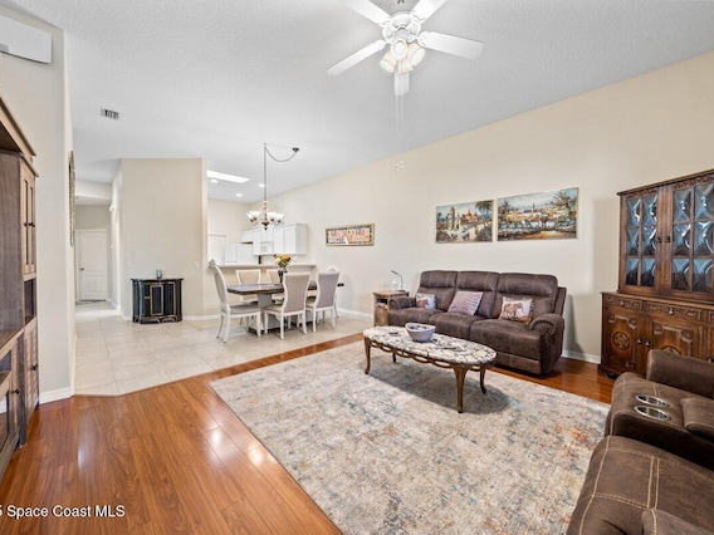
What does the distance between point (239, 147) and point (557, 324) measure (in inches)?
207

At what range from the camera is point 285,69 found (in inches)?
117

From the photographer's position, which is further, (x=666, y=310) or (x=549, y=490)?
(x=666, y=310)

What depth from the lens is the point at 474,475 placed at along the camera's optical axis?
5.52 feet

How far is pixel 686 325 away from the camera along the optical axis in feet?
7.99

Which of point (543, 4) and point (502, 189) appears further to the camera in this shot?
point (502, 189)

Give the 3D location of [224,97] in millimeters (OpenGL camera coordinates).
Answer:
(-1548, 1987, -3488)

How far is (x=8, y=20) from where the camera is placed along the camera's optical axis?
2.26m

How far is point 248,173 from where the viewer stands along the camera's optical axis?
261 inches

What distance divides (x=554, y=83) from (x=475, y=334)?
9.42ft

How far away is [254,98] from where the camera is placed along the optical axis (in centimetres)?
351

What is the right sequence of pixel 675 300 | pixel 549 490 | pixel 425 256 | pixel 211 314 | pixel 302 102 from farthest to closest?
pixel 211 314 > pixel 425 256 > pixel 302 102 > pixel 675 300 > pixel 549 490

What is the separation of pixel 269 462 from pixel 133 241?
18.4 feet

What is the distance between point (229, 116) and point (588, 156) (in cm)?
444

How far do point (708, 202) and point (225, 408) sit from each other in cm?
428

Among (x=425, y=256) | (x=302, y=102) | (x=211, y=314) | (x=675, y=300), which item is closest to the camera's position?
(x=675, y=300)

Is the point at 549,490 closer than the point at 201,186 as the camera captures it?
Yes

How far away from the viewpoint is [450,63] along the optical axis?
287cm

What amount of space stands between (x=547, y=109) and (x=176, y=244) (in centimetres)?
647

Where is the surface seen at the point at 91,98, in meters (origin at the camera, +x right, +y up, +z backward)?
(-3.13, 1.99, -3.52)

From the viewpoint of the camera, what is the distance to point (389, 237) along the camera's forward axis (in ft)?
18.6

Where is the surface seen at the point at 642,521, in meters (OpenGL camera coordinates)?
(0.76, -0.68, -0.80)

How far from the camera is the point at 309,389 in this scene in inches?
109
